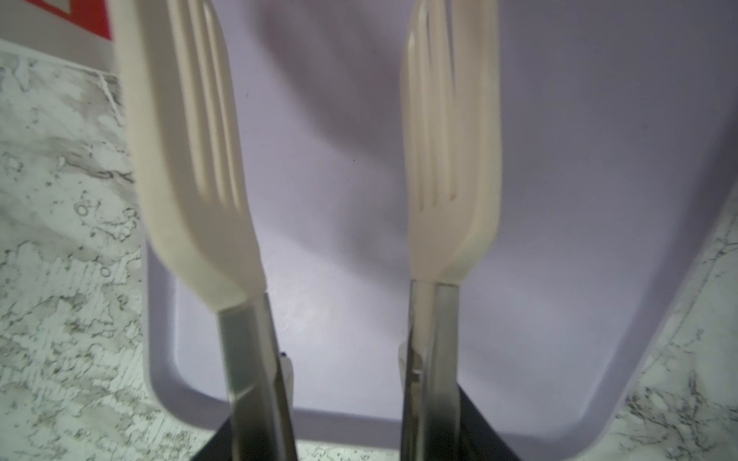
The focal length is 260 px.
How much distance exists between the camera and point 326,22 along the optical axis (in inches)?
4.23

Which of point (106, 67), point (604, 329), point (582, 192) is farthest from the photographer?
point (604, 329)

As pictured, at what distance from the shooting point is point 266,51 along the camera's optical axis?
0.109 meters

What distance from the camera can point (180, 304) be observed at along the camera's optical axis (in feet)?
0.451

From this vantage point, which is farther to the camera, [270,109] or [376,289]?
[376,289]

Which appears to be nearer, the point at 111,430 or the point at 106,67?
the point at 106,67

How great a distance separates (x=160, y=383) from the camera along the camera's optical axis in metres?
0.140

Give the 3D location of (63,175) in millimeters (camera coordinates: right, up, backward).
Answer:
(-138, 20, -121)

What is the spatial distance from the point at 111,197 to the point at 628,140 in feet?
0.822

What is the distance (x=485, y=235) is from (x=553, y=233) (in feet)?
0.339

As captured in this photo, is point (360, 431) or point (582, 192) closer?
point (582, 192)

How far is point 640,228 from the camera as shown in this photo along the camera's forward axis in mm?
136

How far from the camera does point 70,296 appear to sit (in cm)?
13.6

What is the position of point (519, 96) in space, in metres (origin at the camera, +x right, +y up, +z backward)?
(0.074, 0.053, -0.118)

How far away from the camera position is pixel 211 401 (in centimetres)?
15.2

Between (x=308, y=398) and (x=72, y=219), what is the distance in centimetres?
15.2

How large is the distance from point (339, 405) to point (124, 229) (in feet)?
0.489

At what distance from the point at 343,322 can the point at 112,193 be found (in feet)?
0.423

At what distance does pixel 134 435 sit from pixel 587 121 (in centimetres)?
30.1

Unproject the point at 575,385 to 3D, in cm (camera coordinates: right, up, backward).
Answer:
(13.6, -9.6, -16.1)

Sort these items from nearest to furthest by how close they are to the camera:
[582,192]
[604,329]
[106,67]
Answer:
[106,67] < [582,192] < [604,329]

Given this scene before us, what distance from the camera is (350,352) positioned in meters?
0.148

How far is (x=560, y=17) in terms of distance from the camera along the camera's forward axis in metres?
0.111
